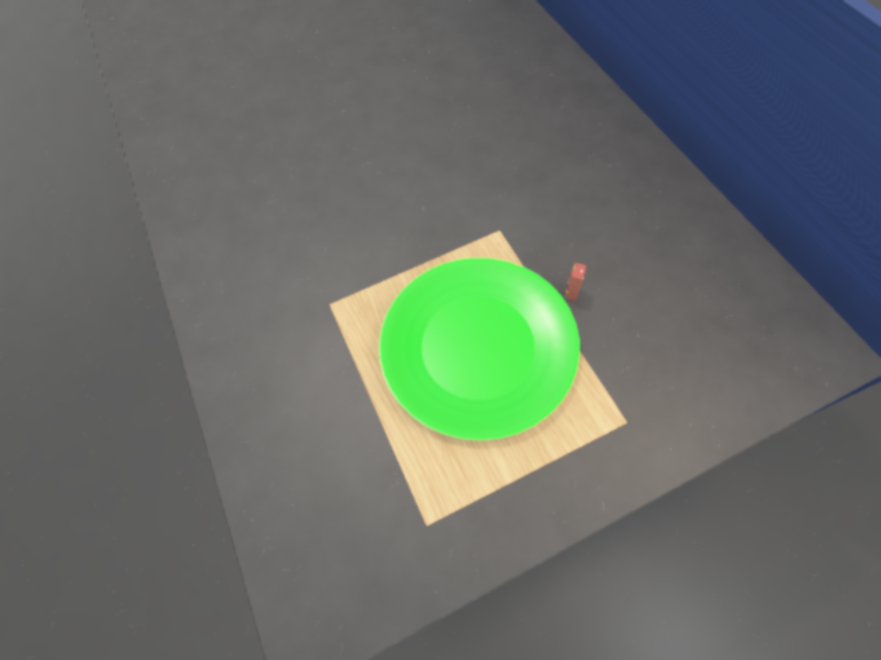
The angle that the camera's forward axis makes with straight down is 26°.
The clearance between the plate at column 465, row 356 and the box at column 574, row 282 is 1 cm.
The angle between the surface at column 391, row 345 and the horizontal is 15°.
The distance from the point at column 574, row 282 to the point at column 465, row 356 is 17 cm.
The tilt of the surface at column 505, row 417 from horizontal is 15°.
